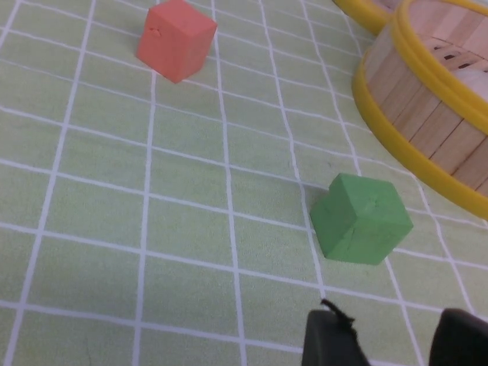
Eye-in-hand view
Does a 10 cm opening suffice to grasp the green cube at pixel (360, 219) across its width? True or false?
true

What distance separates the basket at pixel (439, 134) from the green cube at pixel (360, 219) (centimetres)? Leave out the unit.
13.1

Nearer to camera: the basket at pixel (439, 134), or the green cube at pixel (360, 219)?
green cube

